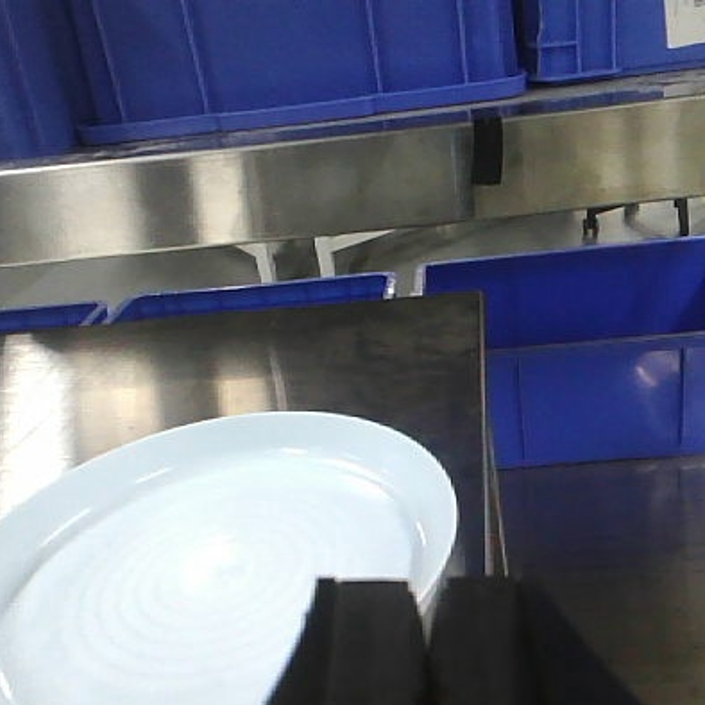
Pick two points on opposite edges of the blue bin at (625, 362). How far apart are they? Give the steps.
Physical size ≈ 29.6 cm
Edges: (614, 246), (634, 456)
Apparent size = √((634 - 614)² + (456 - 246)²) = 211 px
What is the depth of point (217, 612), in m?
0.329
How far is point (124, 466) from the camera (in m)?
0.379
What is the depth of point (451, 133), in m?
0.523
